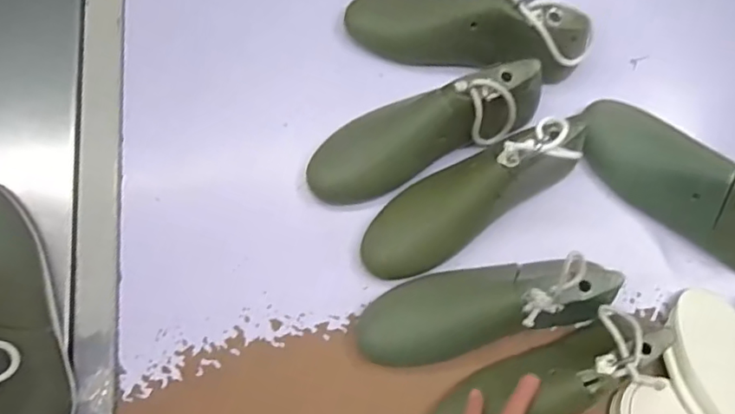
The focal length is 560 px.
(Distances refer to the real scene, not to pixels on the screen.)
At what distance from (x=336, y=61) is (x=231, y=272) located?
0.807ft

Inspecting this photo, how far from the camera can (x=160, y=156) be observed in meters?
0.60

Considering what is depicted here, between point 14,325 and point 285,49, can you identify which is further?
point 285,49

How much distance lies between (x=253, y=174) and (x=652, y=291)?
41.6 centimetres

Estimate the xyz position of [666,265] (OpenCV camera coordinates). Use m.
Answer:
(0.294, 0.057, 0.523)

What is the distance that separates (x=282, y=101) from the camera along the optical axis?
0.61 meters

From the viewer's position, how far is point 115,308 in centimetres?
56.2

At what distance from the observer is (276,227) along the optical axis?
0.57 m

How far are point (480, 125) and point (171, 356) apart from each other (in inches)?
14.47

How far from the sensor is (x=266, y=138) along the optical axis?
59.7 cm

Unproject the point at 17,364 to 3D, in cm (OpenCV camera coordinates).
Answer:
(-28.8, 13.2, 48.0)

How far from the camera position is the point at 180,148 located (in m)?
0.60

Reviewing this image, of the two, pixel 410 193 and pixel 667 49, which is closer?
pixel 410 193

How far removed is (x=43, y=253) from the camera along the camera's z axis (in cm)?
57.7

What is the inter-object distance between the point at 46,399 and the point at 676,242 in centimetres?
60.4

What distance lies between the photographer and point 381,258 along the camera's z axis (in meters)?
0.53

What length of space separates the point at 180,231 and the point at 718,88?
1.908 ft

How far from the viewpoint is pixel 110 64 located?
0.63 m

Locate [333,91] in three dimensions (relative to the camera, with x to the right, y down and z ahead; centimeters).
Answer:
(-3.4, -11.8, 60.4)

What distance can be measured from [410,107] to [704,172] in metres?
0.28
